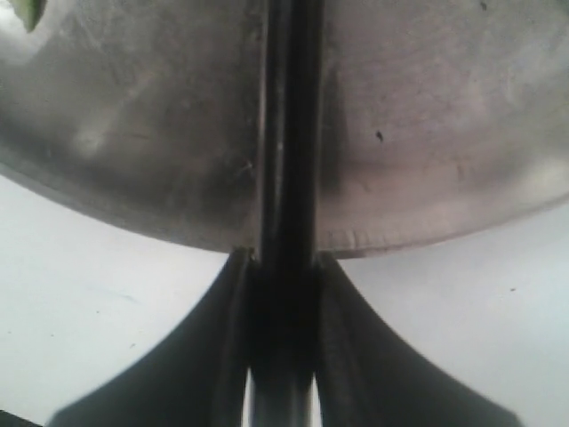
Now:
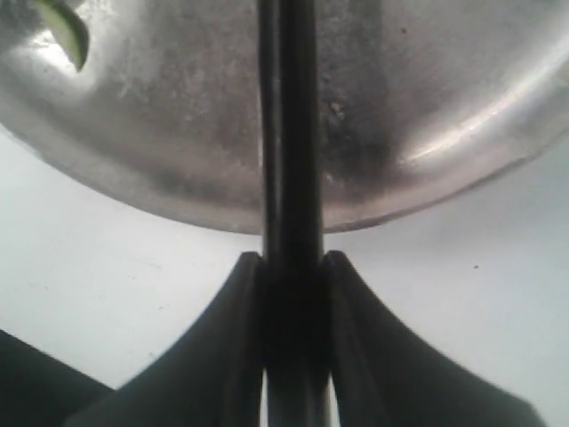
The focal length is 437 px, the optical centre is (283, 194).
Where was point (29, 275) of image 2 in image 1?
out of view
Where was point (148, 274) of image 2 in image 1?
[135, 304]
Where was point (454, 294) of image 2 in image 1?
[504, 300]
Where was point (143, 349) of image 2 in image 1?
hidden
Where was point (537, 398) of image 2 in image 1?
out of view
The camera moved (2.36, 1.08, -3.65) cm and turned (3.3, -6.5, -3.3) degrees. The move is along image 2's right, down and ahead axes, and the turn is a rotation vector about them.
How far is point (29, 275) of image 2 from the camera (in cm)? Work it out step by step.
Match in image 1: out of view, so can't triangulate
Estimated depth ≈ 21.7 cm
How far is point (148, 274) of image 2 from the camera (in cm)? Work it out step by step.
Match in image 1: (135, 304)
Lens distortion: small
Without the rotation = (135, 304) rotated by (-3.3, 6.5, 3.3) degrees = (180, 320)
Parallax in y = 320 - 274 = 46 px
Pixels from centre = 320 - 194 = 126 px
Depth = (focal length * move down - pixels from centre * move ahead) / parallax = (437 * 1.08 - 126 * (-3.65)) / 46 = (471.96 - (-459.9)) / 46 = 931.86 / 46 = 20.3 cm
